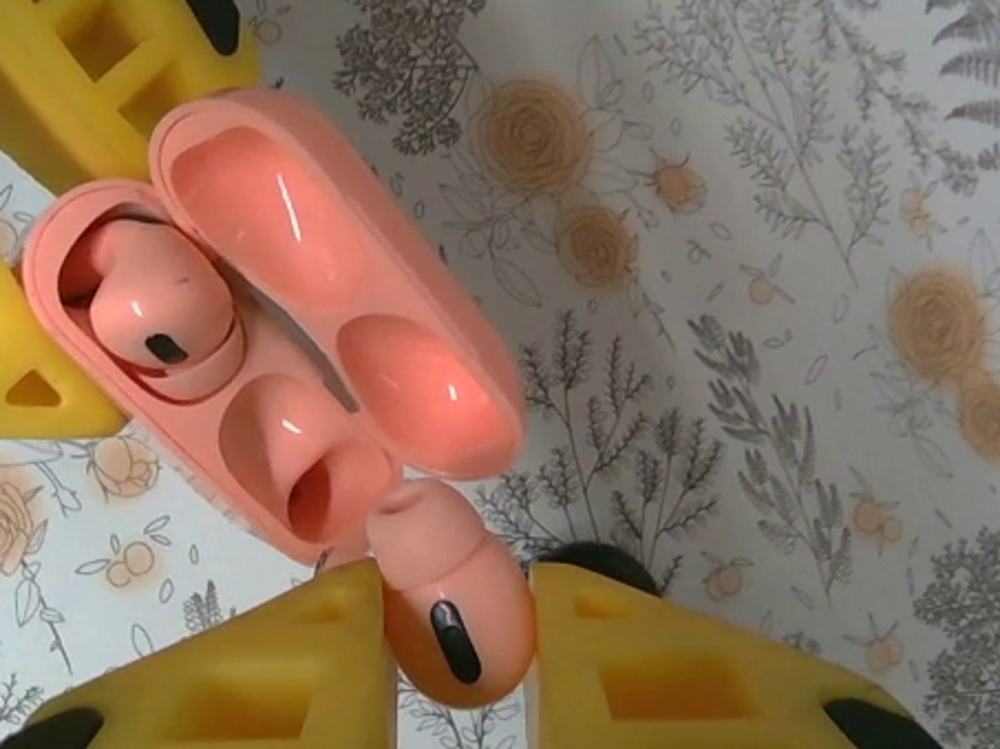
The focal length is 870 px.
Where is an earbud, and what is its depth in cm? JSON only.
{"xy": [164, 319], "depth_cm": 9.2}
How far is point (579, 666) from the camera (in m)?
0.069
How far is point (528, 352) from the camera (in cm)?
27.8
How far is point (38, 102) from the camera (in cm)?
10.1
